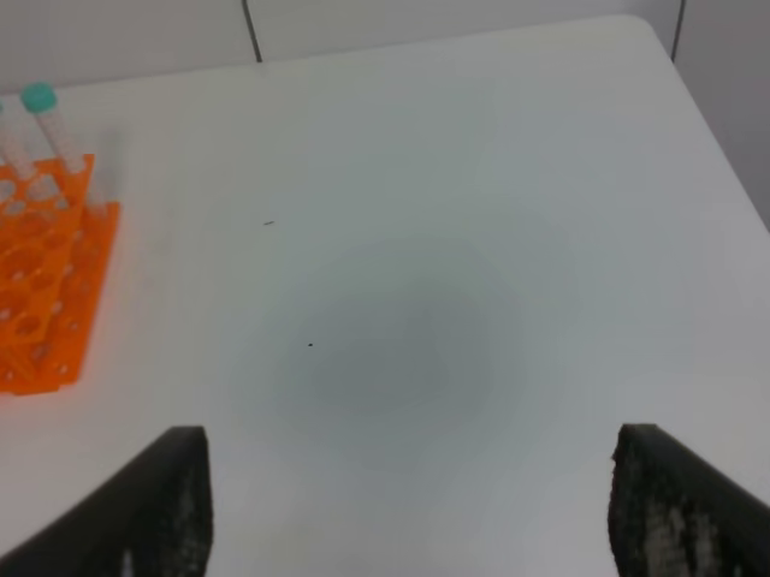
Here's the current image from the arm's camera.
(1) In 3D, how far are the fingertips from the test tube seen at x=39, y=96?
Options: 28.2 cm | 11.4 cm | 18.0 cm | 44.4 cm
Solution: 44.4 cm
